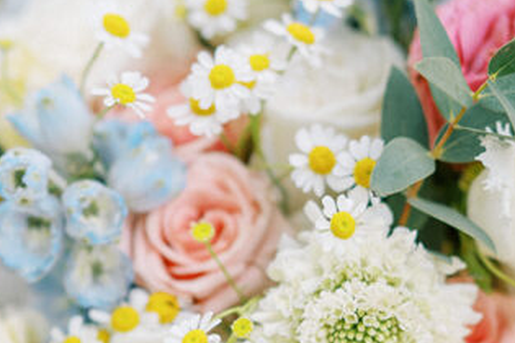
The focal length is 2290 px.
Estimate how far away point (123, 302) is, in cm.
67.4
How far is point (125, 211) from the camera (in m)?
0.67
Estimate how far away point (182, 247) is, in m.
0.66
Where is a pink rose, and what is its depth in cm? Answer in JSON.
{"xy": [226, 244], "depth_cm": 66.0}
